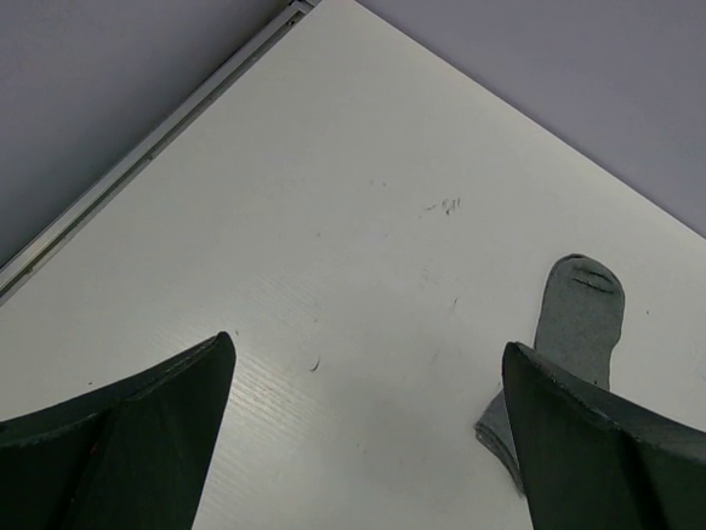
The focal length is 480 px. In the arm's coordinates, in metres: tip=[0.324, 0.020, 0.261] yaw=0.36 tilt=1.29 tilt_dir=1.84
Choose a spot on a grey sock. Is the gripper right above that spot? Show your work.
Grey sock: pixel (584, 302)
Where the gripper would land: (282, 435)
Error right in the image: about 0.286 m
Error up in the image: about 0.140 m
Image right, in the arm's axes = (cos(yaw), sin(yaw)) = (cos(0.36), sin(0.36)) = (0.936, 0.352)
Image up, in the arm's axes = (-sin(yaw), cos(yaw)) = (-0.352, 0.936)
Move = error right * image right + error up * image up = 0.286 * (0.936, 0.352) + 0.140 * (-0.352, 0.936) = (0.218, 0.232) m
Target = tip + move = (0.324, 0.020) + (0.218, 0.232) = (0.542, 0.252) m
Length of the move = sqrt(0.218^2 + 0.232^2) = 0.318 m
Lined up (within 0.02 m)? 0.318 >= 0.02, so no
